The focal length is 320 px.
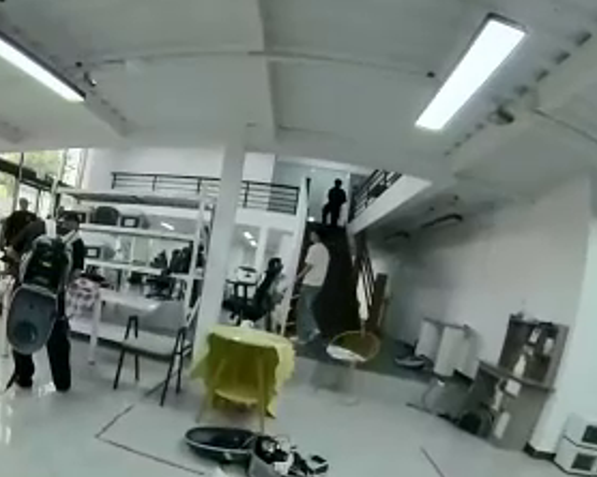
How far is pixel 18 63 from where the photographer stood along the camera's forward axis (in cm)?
178.1

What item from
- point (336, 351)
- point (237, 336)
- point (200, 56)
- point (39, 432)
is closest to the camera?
point (39, 432)

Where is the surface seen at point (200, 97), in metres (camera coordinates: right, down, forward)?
(-0.946, -1.545, 3.417)

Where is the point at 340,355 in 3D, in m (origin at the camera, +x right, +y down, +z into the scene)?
(0.508, 1.255, 3.582)

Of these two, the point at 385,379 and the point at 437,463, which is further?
the point at 385,379

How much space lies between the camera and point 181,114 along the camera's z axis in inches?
149.90

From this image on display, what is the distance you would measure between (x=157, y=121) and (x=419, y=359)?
506.5 cm

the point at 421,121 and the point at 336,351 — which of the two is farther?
the point at 336,351

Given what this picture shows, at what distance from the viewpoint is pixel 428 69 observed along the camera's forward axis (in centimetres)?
267.7

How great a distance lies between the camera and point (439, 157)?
414.3cm

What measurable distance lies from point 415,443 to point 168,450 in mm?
2242

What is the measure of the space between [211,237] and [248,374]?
6.562 ft

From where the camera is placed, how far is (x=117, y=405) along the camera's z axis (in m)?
1.90

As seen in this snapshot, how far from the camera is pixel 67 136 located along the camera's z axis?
403.2 cm

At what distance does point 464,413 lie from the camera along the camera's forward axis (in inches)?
136.85

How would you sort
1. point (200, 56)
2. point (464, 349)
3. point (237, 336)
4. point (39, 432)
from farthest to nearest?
1. point (464, 349)
2. point (200, 56)
3. point (237, 336)
4. point (39, 432)

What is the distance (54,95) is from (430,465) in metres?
5.25

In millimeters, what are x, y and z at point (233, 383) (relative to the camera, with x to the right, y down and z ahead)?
(-444, 1077, 2257)

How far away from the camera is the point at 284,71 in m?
2.98

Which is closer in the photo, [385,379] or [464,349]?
[385,379]

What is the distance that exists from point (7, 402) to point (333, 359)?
3.54 meters

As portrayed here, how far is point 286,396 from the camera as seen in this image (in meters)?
3.10

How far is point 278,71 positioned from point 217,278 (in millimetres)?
2290
